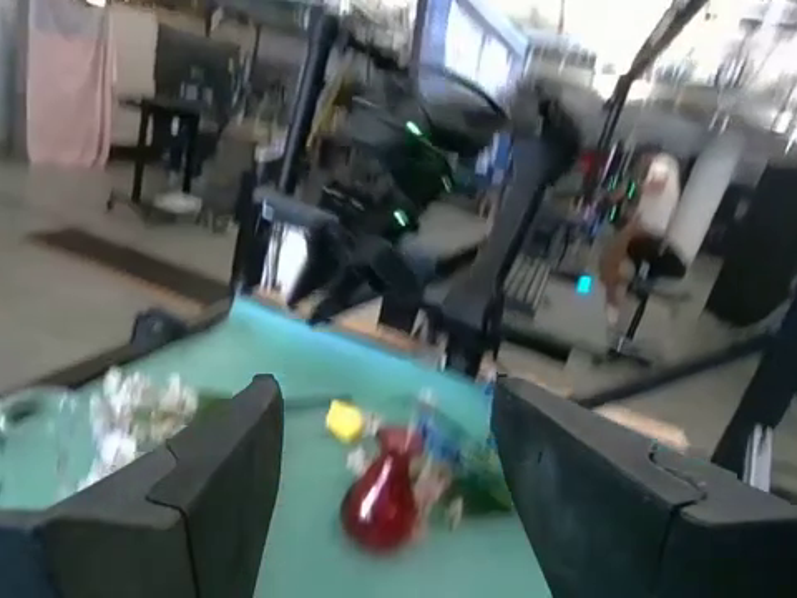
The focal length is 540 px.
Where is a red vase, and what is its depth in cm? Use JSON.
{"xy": [381, 500], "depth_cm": 45.7}
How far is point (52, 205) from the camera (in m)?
4.093
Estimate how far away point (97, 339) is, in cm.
240.3
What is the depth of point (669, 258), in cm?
335.9
